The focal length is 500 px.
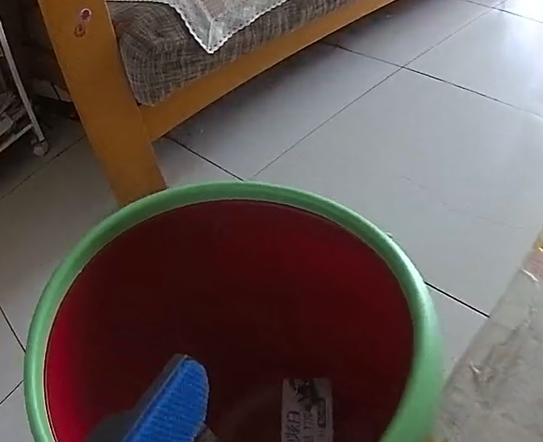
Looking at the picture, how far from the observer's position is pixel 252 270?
37.0 centimetres

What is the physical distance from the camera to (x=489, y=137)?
41.39 inches

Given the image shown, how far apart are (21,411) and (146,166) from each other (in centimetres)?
56.0

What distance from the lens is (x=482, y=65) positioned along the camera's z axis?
1278 millimetres

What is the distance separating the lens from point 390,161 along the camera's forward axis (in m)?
1.047

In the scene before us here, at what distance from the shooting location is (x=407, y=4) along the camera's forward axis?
1.647 m

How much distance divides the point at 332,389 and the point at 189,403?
0.338m

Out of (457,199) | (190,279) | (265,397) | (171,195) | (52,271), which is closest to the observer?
(171,195)

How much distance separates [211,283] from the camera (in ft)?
1.252

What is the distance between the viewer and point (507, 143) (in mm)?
1026

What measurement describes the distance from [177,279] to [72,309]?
91 millimetres

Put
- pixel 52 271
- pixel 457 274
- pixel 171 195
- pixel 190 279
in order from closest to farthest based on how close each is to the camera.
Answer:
1. pixel 171 195
2. pixel 190 279
3. pixel 457 274
4. pixel 52 271

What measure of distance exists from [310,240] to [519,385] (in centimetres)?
16.4

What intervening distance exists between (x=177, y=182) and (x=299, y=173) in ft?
0.933

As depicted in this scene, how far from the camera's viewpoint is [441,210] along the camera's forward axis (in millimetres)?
923

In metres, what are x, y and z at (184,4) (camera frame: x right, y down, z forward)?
(-0.191, -0.415, 0.907)

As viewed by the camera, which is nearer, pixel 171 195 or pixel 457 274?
pixel 171 195

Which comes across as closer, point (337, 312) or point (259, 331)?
point (337, 312)

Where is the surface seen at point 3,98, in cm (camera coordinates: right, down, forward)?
(-86.9, -36.4, 137.0)

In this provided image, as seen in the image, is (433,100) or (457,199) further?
(433,100)

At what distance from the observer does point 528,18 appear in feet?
4.855

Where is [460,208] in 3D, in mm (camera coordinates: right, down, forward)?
(366, -26, 917)

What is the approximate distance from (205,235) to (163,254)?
0.034 meters
